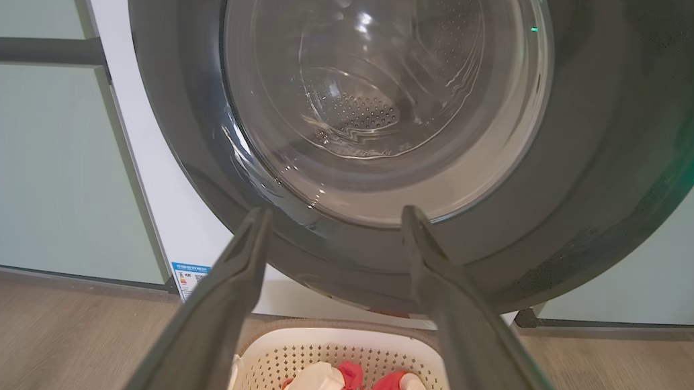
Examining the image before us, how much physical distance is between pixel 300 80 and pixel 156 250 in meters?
0.382

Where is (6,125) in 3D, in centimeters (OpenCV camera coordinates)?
(-45.7, -9.3, 42.0)

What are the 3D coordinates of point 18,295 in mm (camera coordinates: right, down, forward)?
(-691, 213, 676)

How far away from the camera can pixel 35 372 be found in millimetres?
553

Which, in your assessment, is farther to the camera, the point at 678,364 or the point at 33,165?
the point at 678,364

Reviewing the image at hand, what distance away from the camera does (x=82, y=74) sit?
37.1cm

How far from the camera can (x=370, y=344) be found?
1.602 ft

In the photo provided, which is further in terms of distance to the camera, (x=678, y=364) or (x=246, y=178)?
(x=678, y=364)

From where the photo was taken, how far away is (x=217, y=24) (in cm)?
33.5

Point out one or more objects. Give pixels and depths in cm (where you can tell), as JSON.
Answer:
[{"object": "door", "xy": [624, 146]}, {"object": "washing machine", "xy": [140, 166], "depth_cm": 44.4}]

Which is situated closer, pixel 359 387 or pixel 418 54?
pixel 418 54

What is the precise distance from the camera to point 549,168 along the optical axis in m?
0.346

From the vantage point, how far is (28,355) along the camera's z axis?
0.575 metres

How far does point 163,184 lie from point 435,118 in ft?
1.228

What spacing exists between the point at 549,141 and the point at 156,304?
0.739 metres

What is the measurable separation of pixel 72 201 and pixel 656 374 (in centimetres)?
105.2

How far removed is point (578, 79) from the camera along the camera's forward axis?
301 millimetres

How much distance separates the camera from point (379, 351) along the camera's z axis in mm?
492
